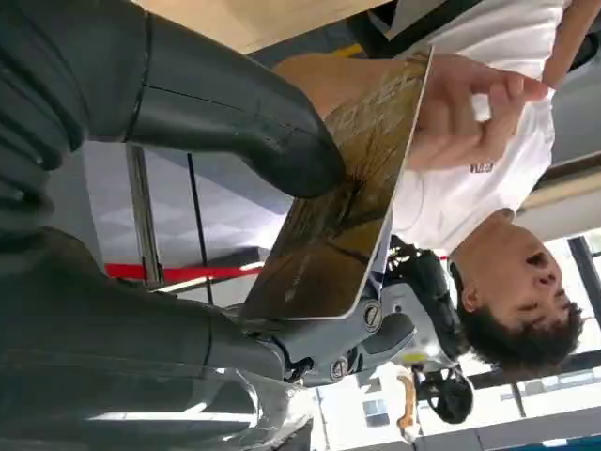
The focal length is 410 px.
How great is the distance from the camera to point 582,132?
102.36 inches

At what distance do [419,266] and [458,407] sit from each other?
2.008 feet

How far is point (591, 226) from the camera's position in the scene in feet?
7.824

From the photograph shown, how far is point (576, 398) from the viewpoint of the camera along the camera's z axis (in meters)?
4.594

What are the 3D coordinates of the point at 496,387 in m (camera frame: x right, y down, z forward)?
(2.487, 2.057, 4.940)

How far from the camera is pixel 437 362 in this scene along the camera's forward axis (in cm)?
161.1

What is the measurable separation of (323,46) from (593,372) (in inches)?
200.43

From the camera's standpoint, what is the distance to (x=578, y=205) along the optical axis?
95.81 inches

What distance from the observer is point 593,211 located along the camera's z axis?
7.862 ft

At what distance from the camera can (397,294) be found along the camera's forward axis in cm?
173.3

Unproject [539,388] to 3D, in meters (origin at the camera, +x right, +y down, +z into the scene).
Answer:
(2.965, 2.023, 4.779)

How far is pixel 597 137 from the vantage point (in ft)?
8.406

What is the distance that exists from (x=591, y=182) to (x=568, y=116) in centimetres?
70.6

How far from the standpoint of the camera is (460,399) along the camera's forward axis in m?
1.656

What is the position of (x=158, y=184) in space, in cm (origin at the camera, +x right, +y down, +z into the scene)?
(-100.7, -29.2, 298.2)

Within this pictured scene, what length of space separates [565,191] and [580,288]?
10.938 feet

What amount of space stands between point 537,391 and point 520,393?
0.200 meters

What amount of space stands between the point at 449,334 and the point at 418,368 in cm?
20.7
